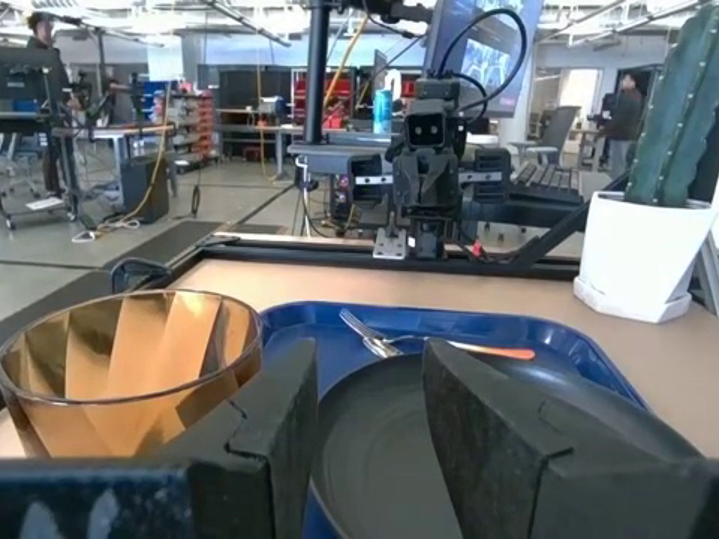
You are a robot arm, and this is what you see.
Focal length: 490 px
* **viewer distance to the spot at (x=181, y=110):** 227.8 inches
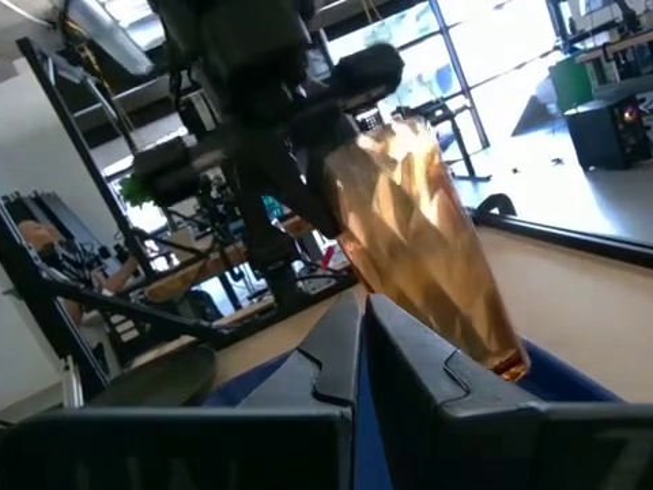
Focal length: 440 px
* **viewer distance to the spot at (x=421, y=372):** 2.7 inches
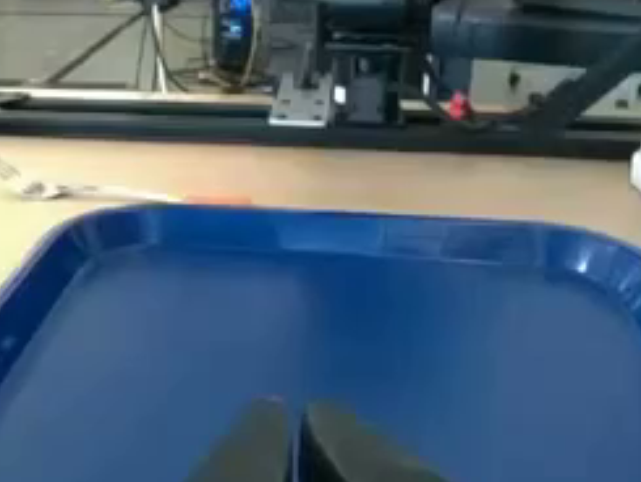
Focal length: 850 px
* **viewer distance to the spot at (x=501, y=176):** 30.1 inches
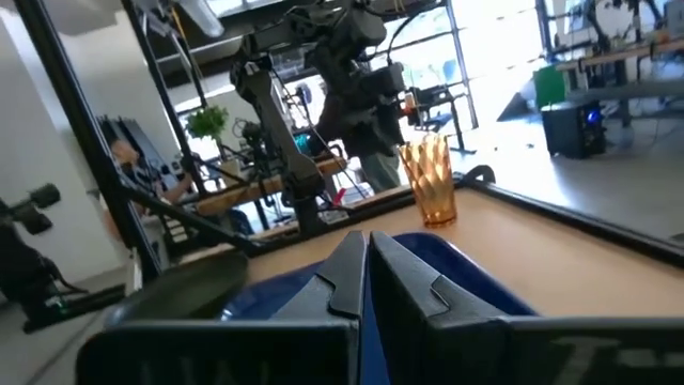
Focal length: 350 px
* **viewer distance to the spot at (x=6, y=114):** 115.2 inches
